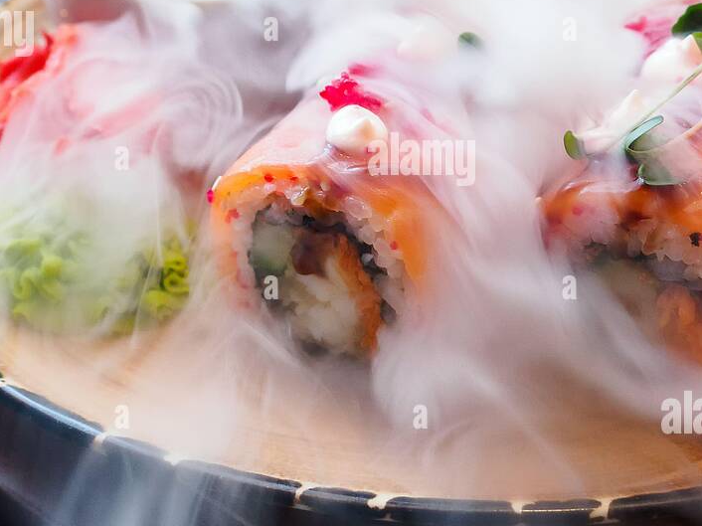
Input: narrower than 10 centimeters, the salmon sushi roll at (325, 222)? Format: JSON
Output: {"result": true}
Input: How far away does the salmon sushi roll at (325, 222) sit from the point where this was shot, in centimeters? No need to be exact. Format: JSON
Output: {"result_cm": 36}
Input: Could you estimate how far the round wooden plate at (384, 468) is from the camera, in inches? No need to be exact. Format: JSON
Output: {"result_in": 13}
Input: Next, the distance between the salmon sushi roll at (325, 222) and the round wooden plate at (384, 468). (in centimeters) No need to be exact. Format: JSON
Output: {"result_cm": 6}
